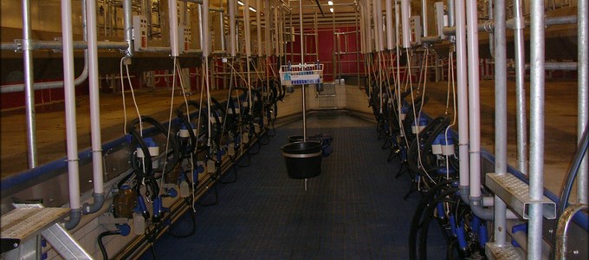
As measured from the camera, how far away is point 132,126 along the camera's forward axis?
3.26 metres

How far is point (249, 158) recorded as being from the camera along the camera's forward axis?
7285 mm

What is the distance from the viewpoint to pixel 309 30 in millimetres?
15570

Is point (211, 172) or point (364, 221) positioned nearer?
point (364, 221)

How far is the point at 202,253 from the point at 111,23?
329cm

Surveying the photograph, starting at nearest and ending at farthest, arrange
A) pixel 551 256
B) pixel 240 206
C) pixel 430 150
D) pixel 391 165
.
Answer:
pixel 551 256
pixel 430 150
pixel 240 206
pixel 391 165

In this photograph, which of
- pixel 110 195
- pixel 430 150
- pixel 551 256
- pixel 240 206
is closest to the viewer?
pixel 551 256

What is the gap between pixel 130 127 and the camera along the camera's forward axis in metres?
3.26

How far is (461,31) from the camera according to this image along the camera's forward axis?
2.27 metres

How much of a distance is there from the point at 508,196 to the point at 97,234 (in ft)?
8.03

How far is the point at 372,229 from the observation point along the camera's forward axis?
168 inches

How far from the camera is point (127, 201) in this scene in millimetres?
3281

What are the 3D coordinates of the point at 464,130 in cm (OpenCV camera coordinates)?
(64, 0, 221)

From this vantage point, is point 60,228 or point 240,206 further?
point 240,206

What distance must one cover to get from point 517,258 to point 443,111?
11.5 ft

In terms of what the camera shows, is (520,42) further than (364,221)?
No

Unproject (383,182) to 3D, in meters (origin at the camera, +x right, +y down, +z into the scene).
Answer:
(0.89, 0.53, 5.88)

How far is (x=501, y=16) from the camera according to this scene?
6.41ft

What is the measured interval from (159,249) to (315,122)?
7.55 m

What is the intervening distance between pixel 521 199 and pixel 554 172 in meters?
0.95

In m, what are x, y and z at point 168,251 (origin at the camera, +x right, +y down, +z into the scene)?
(-0.86, 0.83, 3.98)

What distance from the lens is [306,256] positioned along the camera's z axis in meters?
3.75

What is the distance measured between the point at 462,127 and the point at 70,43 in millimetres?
1479
